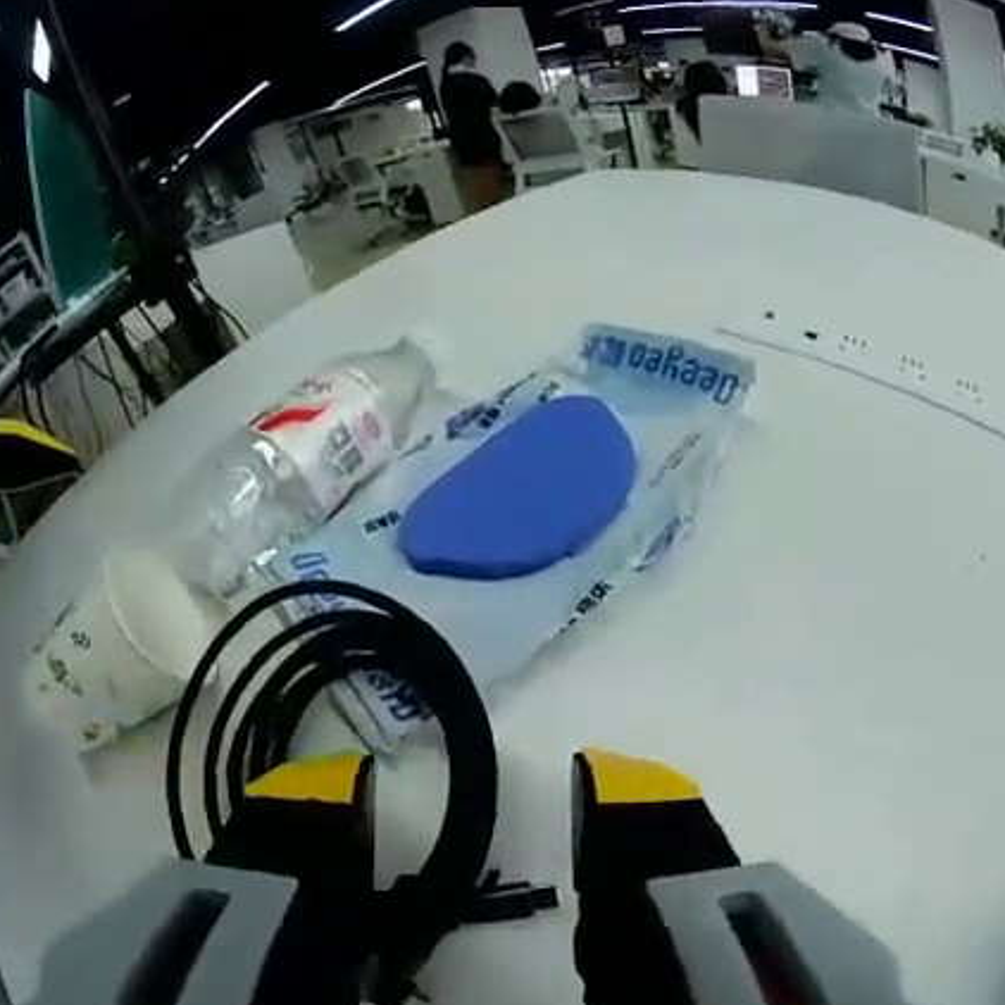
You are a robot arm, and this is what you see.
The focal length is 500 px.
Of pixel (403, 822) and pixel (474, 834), pixel (474, 834) is higher.
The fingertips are 1.8 centimetres off the table.
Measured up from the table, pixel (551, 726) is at 0.0 centimetres.
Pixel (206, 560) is 2.4 centimetres above the table.
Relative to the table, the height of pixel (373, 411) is 3.7 centimetres.
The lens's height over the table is 14.7 centimetres.
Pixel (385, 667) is 1.8 centimetres above the table.
